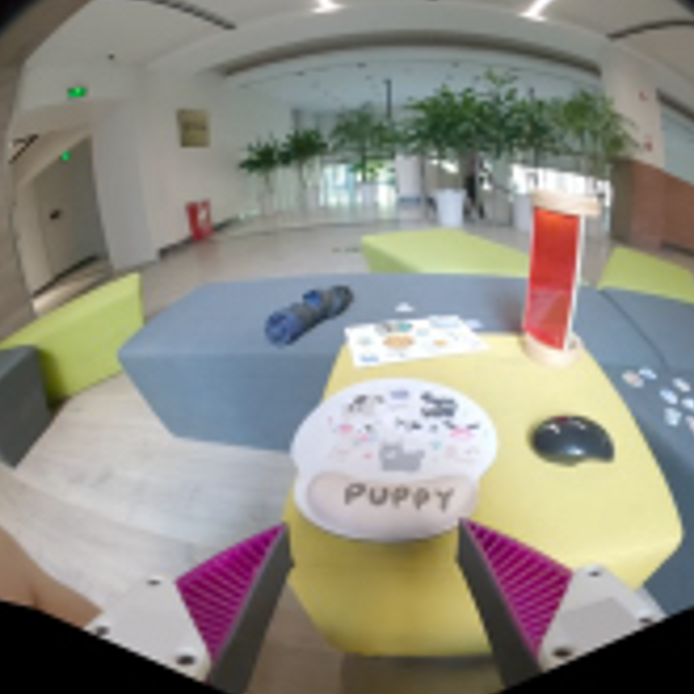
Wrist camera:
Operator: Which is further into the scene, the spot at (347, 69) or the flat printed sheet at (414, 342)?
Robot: the spot at (347, 69)
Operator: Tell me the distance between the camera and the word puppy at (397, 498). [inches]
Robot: 11.5 in
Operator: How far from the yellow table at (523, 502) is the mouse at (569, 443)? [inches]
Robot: 3.4 in
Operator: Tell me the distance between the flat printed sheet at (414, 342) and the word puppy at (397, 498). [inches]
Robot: 12.9 in
